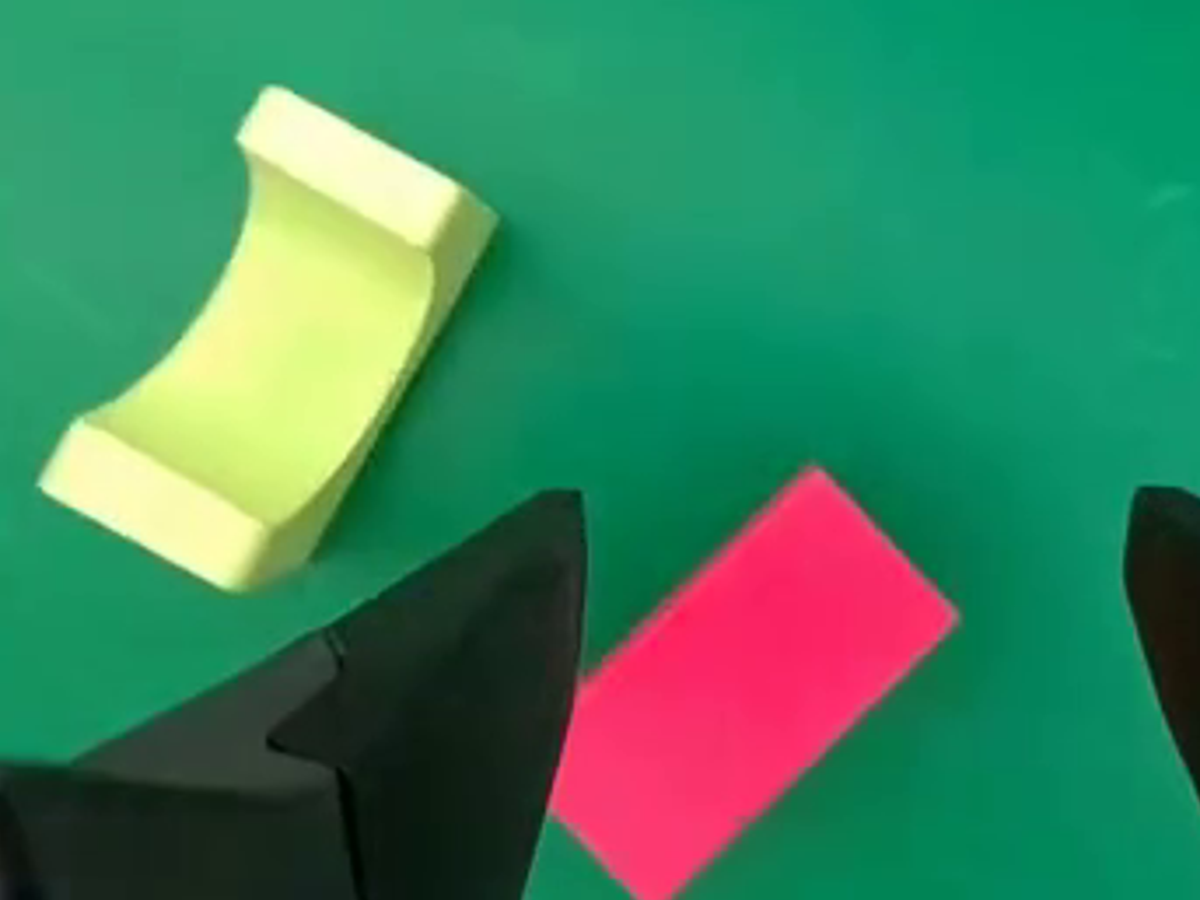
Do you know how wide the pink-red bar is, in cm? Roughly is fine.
3
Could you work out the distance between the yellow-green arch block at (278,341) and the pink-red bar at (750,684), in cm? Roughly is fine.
8
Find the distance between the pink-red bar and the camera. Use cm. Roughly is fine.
15
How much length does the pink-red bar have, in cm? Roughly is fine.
6
